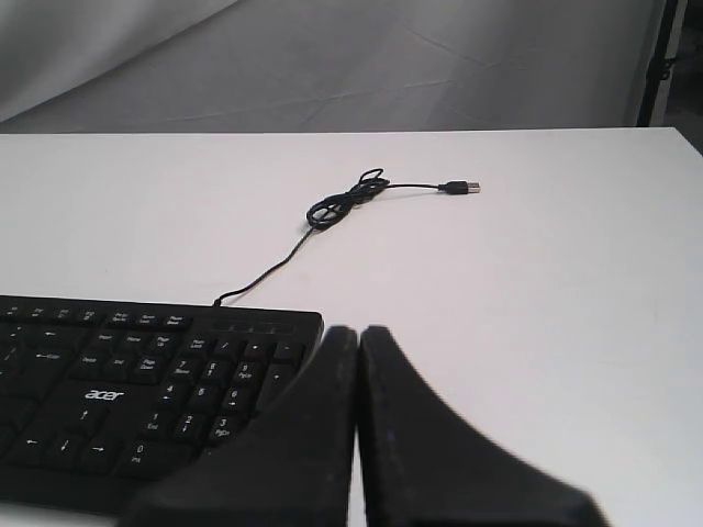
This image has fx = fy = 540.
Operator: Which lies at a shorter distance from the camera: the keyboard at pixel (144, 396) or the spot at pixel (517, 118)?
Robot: the keyboard at pixel (144, 396)
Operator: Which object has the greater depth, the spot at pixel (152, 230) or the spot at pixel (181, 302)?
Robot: the spot at pixel (152, 230)
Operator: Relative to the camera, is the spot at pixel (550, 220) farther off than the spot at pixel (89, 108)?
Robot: no
